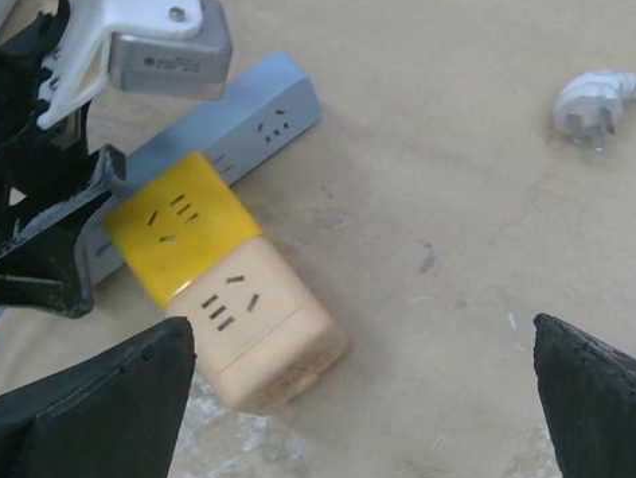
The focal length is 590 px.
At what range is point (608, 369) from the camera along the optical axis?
99mm

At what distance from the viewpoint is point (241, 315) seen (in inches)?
9.92

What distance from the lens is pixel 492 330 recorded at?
297 mm

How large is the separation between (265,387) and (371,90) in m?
0.193

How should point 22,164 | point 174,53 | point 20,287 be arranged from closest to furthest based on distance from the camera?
point 174,53 → point 22,164 → point 20,287

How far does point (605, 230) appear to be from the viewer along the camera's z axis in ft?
0.990

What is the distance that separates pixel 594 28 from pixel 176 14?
258mm

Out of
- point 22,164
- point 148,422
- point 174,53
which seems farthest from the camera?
point 22,164

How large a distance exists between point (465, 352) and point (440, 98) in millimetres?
150

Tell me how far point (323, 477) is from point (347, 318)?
80mm

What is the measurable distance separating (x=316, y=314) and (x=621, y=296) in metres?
0.163

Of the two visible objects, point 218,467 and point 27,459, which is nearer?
point 27,459

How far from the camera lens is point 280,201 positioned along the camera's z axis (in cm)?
34.2

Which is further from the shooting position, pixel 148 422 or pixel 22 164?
pixel 22 164

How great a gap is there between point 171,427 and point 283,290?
0.123 meters

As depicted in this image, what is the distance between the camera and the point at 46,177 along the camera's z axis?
0.247 metres

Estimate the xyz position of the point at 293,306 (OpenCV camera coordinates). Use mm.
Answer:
(-10, 28, 250)

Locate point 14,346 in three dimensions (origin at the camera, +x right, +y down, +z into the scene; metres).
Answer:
(-0.169, 0.060, 0.342)

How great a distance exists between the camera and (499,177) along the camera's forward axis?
12.68 inches

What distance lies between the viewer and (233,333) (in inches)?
9.85

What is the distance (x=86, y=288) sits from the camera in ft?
0.943

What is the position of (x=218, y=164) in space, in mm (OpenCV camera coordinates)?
(-53, -40, 322)

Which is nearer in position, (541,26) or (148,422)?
(148,422)
